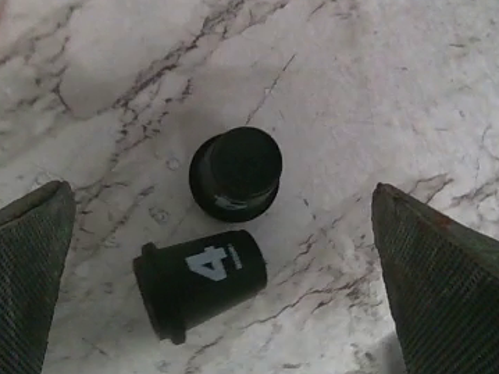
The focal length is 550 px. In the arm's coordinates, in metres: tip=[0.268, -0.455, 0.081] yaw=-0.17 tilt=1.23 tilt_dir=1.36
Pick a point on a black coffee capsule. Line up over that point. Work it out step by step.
Black coffee capsule: at (191, 280)
Going straight down, the gripper lands at: (191, 236)
Offset right in the picture ≈ -0.001 m
Offset up in the picture ≈ -0.019 m
Picture right, in the arm's axes = (cos(yaw), sin(yaw)) = (cos(-0.17), sin(-0.17)) = (0.986, -0.169)
Picture up, in the arm's axes = (-sin(yaw), cos(yaw)) = (0.169, 0.986)
Move = offset right × picture right + offset up × picture up = -0.001 × (0.986, -0.169) + (-0.019) × (0.169, 0.986) = (-0.004, -0.019) m
New position = tip + move = (0.268, -0.455) + (-0.004, -0.019) = (0.264, -0.474) m
Length of the move = √((-0.004)² + (-0.019)²) = 0.019 m
Lined up before the move (within 0.02 m)? 0.019 < 0.02, so yes
